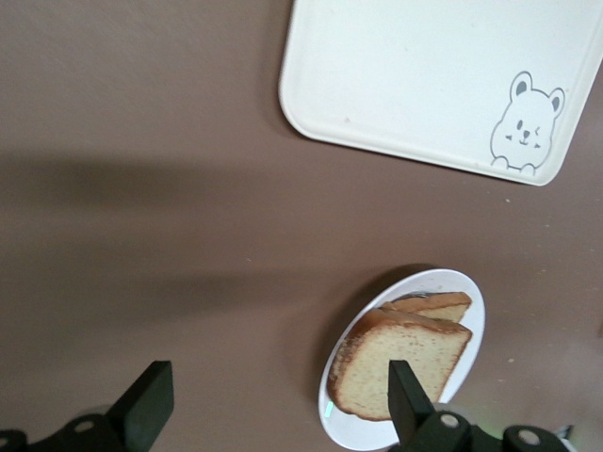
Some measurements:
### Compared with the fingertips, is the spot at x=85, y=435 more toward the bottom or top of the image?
bottom

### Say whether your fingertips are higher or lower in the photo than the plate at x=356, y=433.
higher

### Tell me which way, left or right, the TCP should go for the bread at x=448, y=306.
right

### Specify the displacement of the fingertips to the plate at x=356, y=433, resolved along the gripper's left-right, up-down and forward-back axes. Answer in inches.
3 to the right, then 7 down, then 9 forward

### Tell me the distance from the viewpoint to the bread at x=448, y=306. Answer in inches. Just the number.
15

